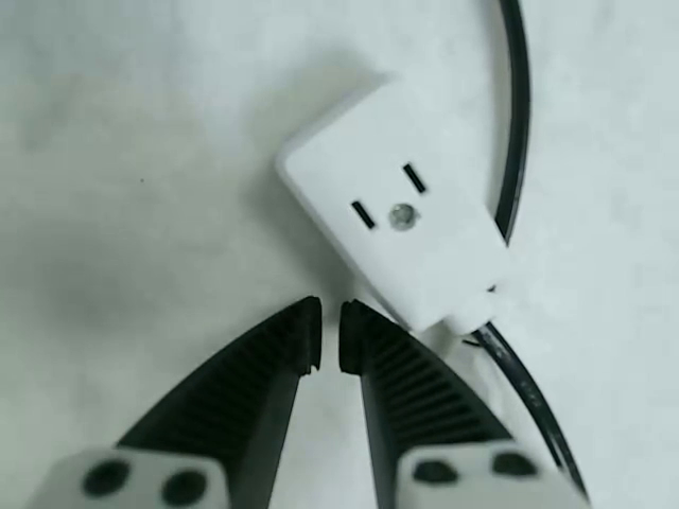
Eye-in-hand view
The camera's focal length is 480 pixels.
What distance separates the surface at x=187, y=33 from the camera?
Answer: 11.5cm
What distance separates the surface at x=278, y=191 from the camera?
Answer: 12.4cm
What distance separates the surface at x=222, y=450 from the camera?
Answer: 8.3cm
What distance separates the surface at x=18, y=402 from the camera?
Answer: 13.9cm
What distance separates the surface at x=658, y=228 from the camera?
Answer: 12.8cm
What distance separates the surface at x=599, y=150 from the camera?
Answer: 11.9cm
